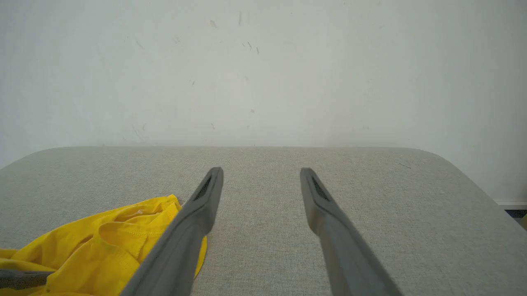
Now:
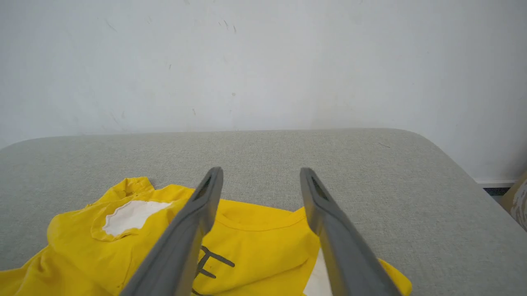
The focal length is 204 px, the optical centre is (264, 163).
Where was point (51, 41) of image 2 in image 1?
[81, 56]
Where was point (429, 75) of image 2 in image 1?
[446, 97]
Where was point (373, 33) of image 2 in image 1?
[391, 56]
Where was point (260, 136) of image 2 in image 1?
[280, 153]
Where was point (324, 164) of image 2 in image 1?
[347, 184]
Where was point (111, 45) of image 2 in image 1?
[139, 62]
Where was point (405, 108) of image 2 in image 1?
[422, 128]
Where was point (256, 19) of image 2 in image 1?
[279, 42]
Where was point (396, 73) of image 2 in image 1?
[414, 94]
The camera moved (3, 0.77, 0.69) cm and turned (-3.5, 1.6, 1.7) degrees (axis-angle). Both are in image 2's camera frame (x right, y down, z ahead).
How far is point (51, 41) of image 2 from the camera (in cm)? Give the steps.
In image 1: (81, 56)
Lens distortion: too large to triangulate
Depth ≈ 50.6 cm
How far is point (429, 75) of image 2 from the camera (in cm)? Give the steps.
In image 1: (446, 97)
Lens distortion: small
Corrected for the turn = (446, 97) rotated by (3.5, -1.6, -1.7) degrees = (438, 79)
Parallax in x = 438 - 429 = 9 px, too small to triangulate
Depth ≈ 47.9 cm
